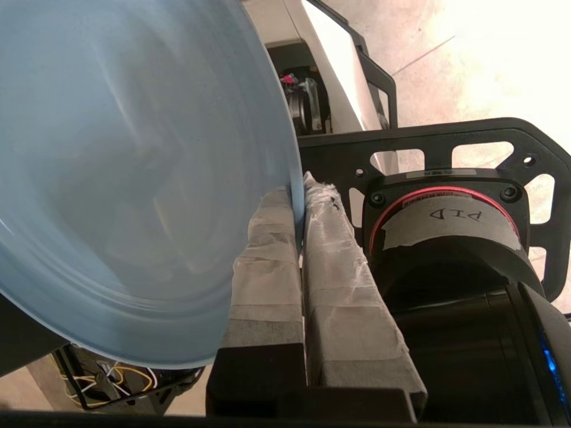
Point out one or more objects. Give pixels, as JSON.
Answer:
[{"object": "plate", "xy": [80, 172]}]

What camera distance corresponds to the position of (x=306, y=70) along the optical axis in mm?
800

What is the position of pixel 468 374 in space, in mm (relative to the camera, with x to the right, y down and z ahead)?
(69, 61, 149)

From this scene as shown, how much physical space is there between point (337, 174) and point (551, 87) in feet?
3.000

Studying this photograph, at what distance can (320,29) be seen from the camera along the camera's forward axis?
2.465 feet

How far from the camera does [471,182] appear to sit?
0.245m

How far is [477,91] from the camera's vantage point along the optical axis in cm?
97.4

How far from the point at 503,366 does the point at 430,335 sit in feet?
0.089

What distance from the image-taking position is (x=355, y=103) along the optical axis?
0.799 m

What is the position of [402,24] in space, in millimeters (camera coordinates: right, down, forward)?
(283, -462, 949)

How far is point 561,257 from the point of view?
0.884ft

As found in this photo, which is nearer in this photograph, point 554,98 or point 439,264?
point 439,264

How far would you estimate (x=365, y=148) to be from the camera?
270 mm

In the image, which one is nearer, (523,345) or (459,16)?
(523,345)

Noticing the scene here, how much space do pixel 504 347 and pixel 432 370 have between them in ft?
0.092

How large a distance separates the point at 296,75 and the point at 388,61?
1.070ft

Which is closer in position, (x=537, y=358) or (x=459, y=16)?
(x=537, y=358)

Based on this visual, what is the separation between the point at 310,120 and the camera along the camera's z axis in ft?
2.766
